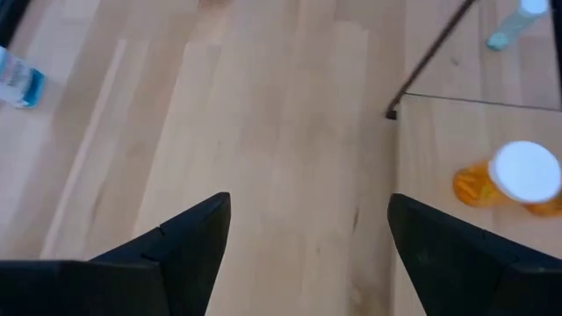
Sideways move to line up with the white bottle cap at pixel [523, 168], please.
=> Right: 164 millimeters.
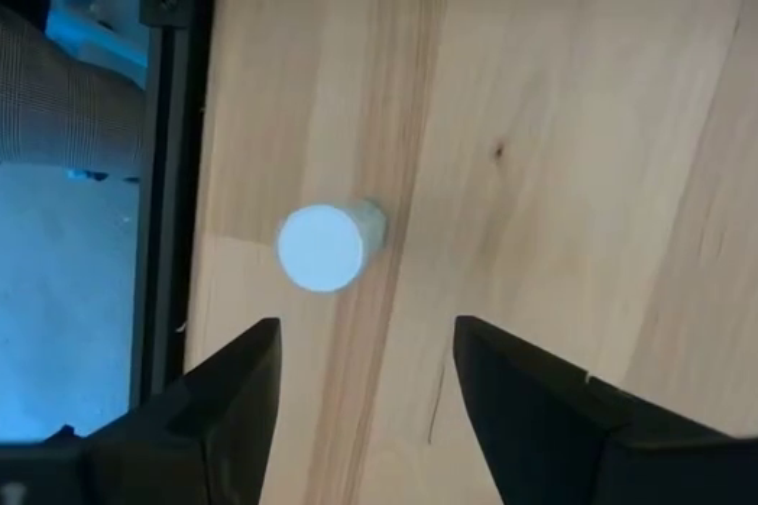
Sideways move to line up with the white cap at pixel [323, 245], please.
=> Left: 14 millimeters.
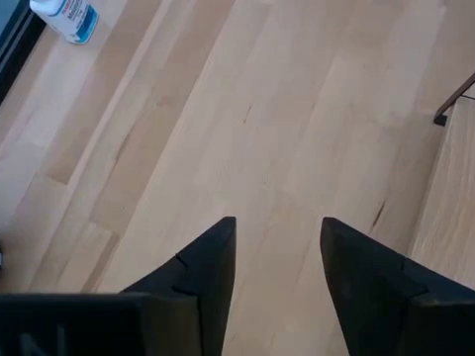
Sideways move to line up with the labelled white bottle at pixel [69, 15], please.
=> Left: 227 millimeters.
